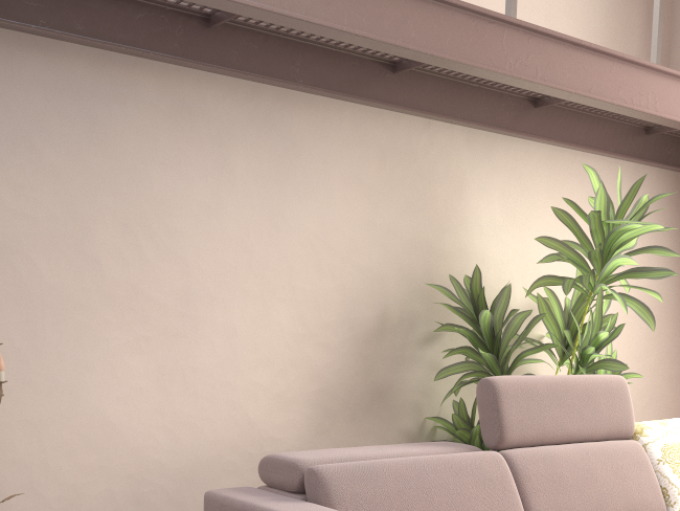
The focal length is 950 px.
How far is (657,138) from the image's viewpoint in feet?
17.5

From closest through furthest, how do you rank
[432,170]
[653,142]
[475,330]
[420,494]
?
[420,494] < [475,330] < [432,170] < [653,142]

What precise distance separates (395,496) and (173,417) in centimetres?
109

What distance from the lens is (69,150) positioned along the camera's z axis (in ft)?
11.2

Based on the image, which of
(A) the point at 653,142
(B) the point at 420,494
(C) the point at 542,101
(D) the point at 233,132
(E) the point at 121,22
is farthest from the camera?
(A) the point at 653,142

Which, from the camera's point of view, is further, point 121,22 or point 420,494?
point 121,22

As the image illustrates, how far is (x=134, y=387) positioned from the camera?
11.5 feet

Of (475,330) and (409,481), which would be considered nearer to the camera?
(409,481)

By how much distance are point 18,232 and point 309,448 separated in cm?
141

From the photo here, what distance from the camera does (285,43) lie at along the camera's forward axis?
12.9ft

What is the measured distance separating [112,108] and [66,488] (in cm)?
134

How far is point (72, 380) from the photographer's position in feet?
11.0

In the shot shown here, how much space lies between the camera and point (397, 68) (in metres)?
4.24

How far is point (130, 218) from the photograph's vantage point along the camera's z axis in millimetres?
3533

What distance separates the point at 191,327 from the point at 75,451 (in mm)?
636

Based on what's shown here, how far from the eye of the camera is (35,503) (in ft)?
10.7

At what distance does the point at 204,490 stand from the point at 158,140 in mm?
1305

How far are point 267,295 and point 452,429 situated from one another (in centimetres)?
107

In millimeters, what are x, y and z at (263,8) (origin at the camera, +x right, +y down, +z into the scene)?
(-222, -706, 3036)

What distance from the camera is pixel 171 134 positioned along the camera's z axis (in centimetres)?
365

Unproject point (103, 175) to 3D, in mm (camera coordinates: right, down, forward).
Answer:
(-822, -263, 3489)

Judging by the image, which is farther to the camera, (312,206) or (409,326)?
(409,326)

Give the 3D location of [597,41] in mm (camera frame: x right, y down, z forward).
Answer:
(1348, -1089, 5216)
